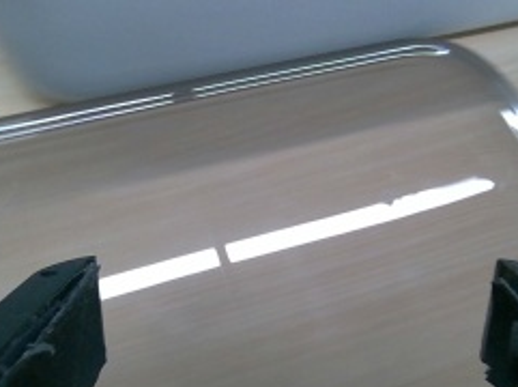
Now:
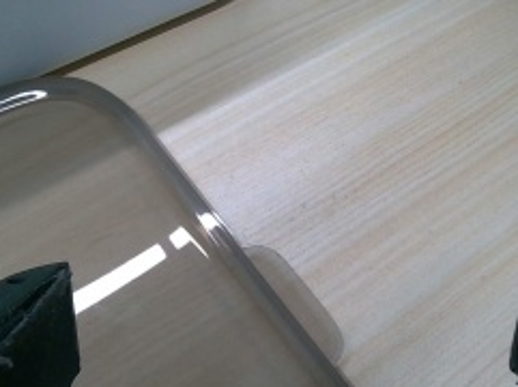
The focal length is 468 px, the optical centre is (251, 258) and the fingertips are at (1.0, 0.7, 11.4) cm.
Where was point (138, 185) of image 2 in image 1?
[493, 131]
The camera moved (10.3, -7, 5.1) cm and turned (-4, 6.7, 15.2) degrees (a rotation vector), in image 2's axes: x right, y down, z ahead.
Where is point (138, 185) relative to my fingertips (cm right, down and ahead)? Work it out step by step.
Match in image 1: (493, 131)
Lens distortion: small
Corrected for the turn = (493, 131) rotated by (4, -6.7, -15.2) degrees = (389, 51)
Shift in x = 389 − 138 = 251 px
Pixels from centre = 389 − 251 = 138 px
Depth = (focal length × move right − pixels from centre × move ahead) ÷ shift = (468 × 10.3 − 138 × 5.1) ÷ 251 = (4820.4 − 703.8) ÷ 251 = 4116.6 ÷ 251 = 16.4 cm
Right of the camera = (x − centre x) × depth ÷ focal length = (138 − 251) × 16.4 ÷ 468 = -4.0 cm
Down from the camera = (y − centre y) × depth ÷ focal length = (185 − 258) × 16.4 ÷ 468 = -2.6 cm
Offset = (right, down, depth) − fingertips = (-4.0, -2.6, 16.4) − (1.0, 0.7, 11.4) = (-5.0, -3.3, 5.0) cm
Would the fingertips close on that exact spot? no
